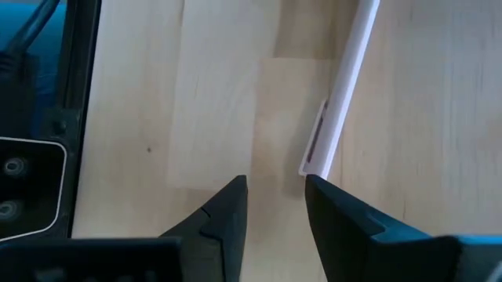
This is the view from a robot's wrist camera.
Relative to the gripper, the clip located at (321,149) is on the right.
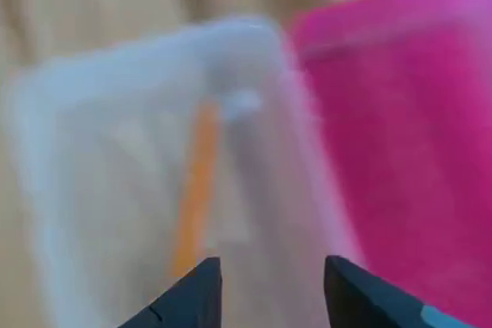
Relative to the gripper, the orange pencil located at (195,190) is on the left.
